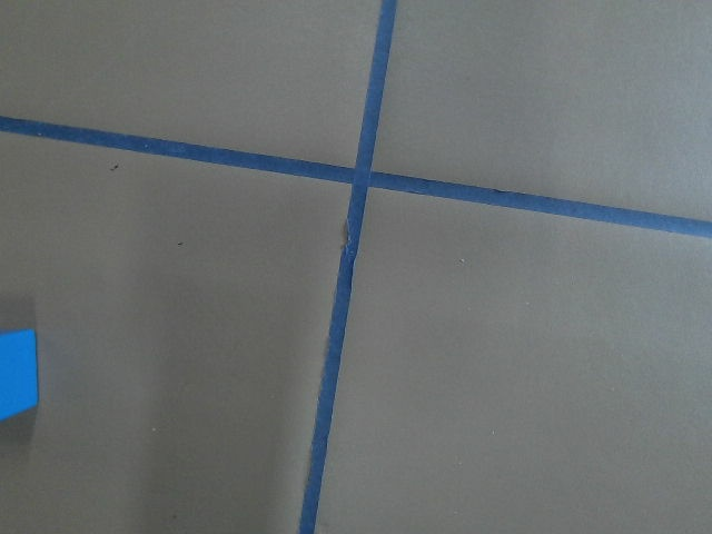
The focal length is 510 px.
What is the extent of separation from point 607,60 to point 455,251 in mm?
158

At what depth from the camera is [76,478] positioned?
33.6cm

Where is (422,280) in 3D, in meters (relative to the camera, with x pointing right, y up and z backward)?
(0.042, -0.010, -0.333)

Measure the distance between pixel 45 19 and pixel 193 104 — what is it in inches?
4.42

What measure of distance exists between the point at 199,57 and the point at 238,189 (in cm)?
9.0

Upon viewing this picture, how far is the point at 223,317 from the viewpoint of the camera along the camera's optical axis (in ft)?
1.097

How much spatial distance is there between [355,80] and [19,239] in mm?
243

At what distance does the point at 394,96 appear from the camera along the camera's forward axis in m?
0.333

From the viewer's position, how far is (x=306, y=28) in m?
0.333

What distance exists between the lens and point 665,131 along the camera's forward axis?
0.330 m

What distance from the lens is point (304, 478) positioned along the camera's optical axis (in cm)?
33.4

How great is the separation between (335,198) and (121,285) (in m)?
0.150

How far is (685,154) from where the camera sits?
330mm

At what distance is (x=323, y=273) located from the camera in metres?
0.333

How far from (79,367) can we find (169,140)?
0.160 meters

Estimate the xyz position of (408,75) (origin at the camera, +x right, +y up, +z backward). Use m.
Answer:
(0.033, 0.123, -0.332)

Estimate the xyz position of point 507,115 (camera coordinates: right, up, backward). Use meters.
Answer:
(0.097, 0.097, -0.332)

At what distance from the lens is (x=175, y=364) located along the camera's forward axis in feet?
1.099
